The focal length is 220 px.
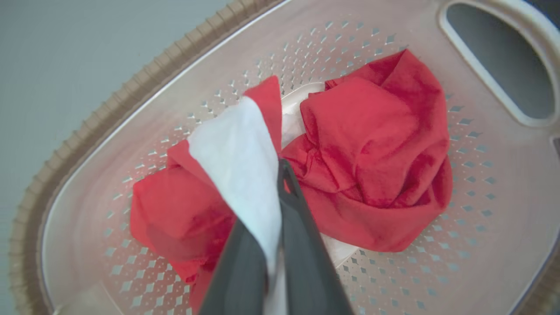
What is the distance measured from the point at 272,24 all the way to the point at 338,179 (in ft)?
0.412

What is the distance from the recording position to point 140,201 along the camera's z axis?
0.545ft

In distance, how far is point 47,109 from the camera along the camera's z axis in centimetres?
25.6

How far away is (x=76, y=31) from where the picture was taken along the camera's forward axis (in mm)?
259

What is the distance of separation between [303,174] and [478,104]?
0.137m

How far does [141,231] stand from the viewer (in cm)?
16.5

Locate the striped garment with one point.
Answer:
(238, 166)

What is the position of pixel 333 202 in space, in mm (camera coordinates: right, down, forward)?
(46, 45, 184)

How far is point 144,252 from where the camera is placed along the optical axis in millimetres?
175

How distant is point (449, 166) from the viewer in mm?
174

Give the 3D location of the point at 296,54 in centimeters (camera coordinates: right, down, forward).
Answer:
(1.5, -8.4, 18.6)

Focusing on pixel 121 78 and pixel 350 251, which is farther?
pixel 121 78

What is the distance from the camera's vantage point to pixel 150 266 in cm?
17.4

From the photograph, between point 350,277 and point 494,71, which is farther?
point 350,277

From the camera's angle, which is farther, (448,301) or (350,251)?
(350,251)

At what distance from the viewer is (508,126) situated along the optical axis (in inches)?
5.42

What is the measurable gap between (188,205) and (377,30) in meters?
0.196

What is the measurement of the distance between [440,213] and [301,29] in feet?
0.614
